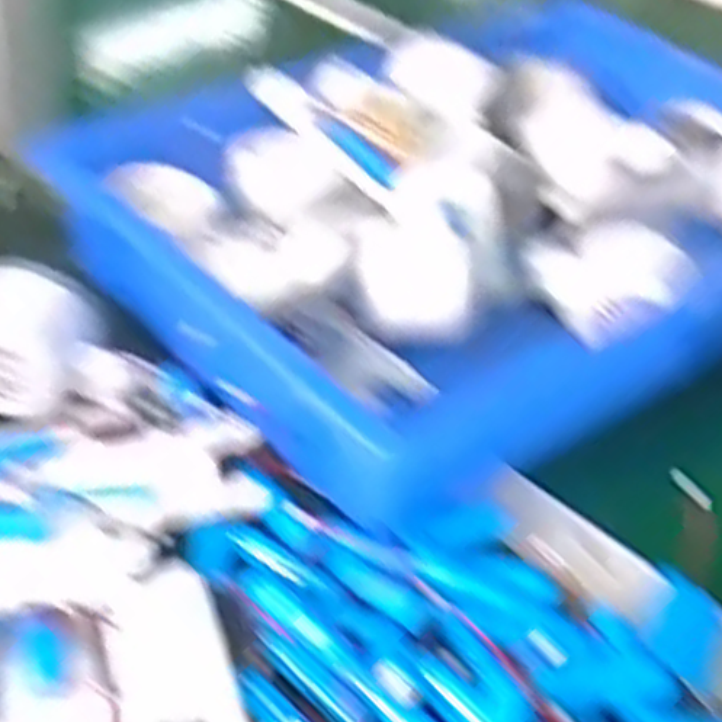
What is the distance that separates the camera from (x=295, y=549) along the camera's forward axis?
1.492 feet

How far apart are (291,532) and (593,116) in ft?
1.155

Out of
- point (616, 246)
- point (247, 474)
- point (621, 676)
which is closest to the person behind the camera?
point (621, 676)

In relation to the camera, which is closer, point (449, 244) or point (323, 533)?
point (323, 533)

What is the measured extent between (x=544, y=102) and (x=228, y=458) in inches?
13.32

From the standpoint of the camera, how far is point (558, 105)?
0.683 metres

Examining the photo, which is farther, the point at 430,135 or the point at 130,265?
the point at 430,135

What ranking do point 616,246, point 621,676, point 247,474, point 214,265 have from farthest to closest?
point 616,246, point 214,265, point 247,474, point 621,676

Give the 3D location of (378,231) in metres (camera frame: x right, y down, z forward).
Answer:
(0.009, -0.066, 0.567)

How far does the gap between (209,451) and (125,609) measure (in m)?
0.087

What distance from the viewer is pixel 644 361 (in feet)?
1.899

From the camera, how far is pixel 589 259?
1.921 ft

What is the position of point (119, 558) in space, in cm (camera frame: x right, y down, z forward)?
(-9.7, 7.9, 42.8)

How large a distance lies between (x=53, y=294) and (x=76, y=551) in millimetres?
142

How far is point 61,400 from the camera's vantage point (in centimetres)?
51.6

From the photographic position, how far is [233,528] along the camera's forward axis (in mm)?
461

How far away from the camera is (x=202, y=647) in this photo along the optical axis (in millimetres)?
410

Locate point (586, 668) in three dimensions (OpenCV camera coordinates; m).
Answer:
(0.090, 0.123, 0.428)

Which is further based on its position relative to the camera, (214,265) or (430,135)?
(430,135)

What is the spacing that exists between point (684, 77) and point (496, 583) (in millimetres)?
418

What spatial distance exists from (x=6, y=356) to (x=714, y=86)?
48.4 cm

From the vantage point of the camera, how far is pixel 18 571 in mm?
421

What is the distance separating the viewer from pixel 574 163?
676mm
